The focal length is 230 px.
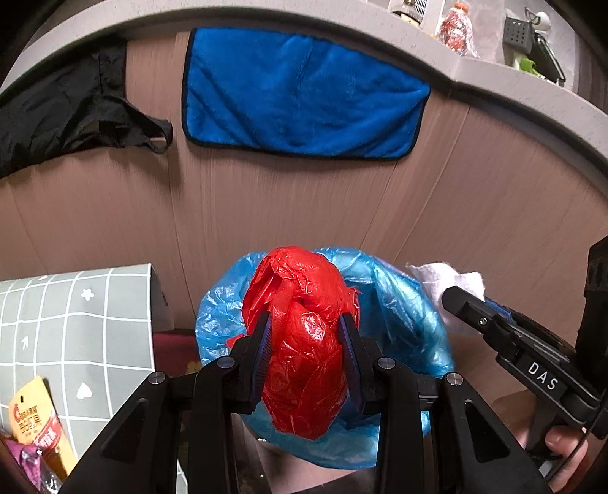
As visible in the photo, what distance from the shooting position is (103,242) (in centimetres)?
31.9

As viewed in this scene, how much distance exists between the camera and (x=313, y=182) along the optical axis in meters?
0.353

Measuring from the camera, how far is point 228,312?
183 millimetres

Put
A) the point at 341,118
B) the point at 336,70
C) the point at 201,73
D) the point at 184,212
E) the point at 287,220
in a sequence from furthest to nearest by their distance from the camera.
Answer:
the point at 287,220 > the point at 184,212 > the point at 341,118 > the point at 336,70 > the point at 201,73

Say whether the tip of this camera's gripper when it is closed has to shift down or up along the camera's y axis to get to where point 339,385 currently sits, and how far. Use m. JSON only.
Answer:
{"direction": "down", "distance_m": 0.027}

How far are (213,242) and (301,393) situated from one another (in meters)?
0.344

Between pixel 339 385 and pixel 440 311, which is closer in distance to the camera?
pixel 339 385

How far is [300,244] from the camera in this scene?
1.438 ft

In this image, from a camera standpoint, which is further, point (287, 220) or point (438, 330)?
point (287, 220)

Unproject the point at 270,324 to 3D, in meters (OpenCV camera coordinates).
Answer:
(-0.015, 0.030, 0.101)

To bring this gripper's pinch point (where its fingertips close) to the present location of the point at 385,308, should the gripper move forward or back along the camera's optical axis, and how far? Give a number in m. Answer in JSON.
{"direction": "forward", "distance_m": 0.150}

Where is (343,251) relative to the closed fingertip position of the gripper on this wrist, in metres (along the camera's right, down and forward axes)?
(0.049, -0.042, 0.158)

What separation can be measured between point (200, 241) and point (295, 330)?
0.338 meters

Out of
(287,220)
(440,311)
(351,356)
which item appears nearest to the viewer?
(351,356)

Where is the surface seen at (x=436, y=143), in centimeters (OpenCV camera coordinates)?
(22.5, -19.3, 31.9)

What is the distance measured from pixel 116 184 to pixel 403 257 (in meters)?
0.524

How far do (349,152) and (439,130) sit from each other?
174mm

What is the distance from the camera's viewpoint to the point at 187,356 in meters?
0.582

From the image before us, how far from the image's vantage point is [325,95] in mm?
251

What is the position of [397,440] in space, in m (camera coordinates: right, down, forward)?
(0.023, 0.046, 0.042)

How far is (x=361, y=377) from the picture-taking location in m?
0.072

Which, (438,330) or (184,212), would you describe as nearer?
(438,330)

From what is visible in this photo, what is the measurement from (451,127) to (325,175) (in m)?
0.231

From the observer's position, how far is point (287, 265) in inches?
4.37

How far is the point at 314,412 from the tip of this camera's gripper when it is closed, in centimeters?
5.4

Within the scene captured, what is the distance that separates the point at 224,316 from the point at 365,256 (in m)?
0.188

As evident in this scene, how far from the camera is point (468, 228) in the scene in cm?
27.8
